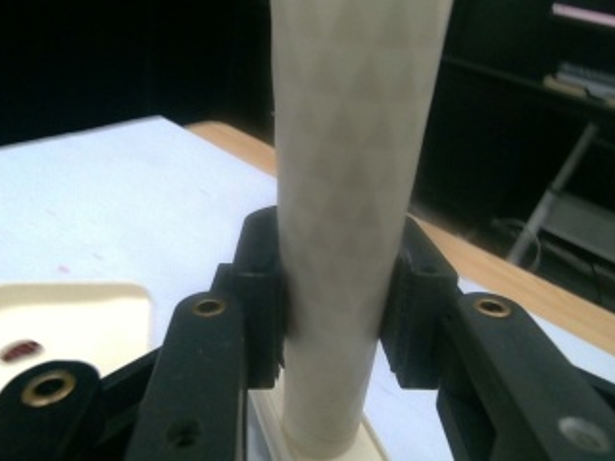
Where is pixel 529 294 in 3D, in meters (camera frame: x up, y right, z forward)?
(-0.059, 0.201, 0.386)

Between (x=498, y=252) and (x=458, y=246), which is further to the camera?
(x=498, y=252)

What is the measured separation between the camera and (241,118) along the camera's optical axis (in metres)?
1.463

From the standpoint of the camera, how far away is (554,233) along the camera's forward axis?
1.499 meters

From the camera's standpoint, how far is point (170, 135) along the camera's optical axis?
46.8 centimetres

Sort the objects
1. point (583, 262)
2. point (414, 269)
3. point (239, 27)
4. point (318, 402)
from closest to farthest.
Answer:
point (414, 269), point (318, 402), point (239, 27), point (583, 262)

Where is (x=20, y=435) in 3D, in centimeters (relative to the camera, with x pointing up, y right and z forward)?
(-2.4, -3.4, 4.8)

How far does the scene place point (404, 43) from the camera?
56 millimetres

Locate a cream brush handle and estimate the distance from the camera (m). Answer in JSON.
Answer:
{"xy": [346, 145], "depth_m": 0.063}

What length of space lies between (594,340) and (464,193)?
1.430 m

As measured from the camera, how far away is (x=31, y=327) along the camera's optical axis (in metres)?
0.225

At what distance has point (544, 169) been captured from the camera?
1447 millimetres

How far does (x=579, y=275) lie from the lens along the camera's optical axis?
1.703 metres

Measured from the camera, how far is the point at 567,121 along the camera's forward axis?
4.455 feet

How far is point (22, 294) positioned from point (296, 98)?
250 mm

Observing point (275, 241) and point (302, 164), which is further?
point (275, 241)

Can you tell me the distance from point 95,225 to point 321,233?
0.291 meters

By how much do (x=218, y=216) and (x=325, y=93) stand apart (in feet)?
1.012
